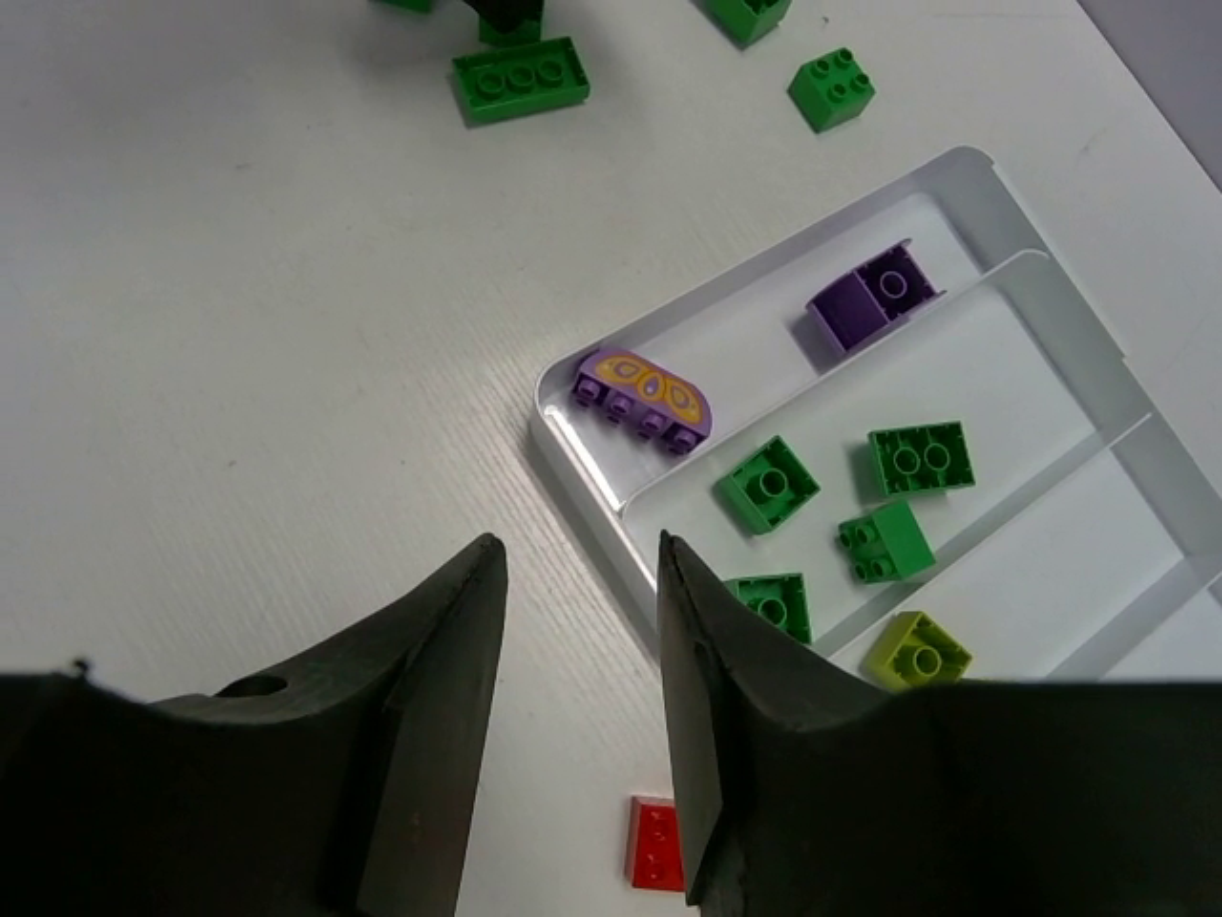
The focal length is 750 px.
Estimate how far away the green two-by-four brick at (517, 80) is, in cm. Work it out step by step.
True size ≈ 6.3 cm
Opposite edges: (461, 92), (581, 68)
Size in pixels = √((581 - 461)² + (92 - 68)²) = 122 px
Distance from the camera = focal length × true size / size in pixels = 750 × 6.3 / 122 = 38.7 cm
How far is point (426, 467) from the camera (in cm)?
33.7
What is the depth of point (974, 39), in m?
0.45
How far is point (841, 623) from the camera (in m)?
0.35
